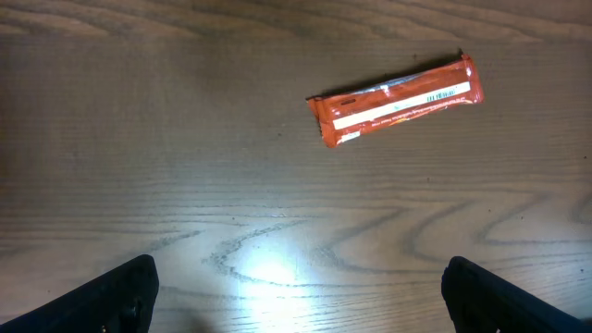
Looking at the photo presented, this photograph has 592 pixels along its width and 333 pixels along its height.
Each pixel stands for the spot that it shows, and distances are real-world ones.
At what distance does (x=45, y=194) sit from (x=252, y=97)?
0.199 metres

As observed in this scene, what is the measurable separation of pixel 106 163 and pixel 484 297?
0.953 feet

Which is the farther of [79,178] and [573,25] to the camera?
[573,25]

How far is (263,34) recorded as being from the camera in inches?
11.05

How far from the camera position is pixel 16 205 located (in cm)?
25.4

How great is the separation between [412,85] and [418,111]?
0.028 m

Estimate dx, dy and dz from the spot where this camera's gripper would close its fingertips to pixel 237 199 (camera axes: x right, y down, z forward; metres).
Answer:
(-0.058, -0.003, 0.198)

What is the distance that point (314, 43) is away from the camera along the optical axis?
292 millimetres

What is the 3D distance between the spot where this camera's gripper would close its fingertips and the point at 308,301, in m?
0.252

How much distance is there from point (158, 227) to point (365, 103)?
23.4cm

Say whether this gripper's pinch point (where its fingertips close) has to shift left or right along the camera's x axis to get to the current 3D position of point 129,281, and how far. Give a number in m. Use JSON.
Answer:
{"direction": "left", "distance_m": 0.047}

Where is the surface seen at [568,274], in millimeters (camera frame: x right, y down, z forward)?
(360, 142, 395)

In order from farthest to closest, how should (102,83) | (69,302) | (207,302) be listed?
(207,302)
(102,83)
(69,302)

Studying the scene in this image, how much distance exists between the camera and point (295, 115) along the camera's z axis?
11.66 inches

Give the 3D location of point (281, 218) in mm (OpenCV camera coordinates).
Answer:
(-16, 52, 305)

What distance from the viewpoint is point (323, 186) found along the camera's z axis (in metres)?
0.311

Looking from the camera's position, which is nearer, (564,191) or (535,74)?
(535,74)

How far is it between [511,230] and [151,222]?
413 millimetres

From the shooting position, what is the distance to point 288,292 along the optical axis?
0.316 metres

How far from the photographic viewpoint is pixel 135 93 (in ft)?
0.864

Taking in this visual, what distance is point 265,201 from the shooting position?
29.9 centimetres

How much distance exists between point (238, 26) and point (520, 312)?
0.935 ft

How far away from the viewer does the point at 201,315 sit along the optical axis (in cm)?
29.9

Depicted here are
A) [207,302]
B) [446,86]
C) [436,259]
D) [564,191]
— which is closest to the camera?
[207,302]

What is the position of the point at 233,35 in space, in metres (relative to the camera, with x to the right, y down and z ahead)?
(-0.059, -0.121, 0.275)

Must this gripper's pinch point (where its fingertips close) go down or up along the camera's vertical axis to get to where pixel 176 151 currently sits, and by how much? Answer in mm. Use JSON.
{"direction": "up", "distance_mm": 49}
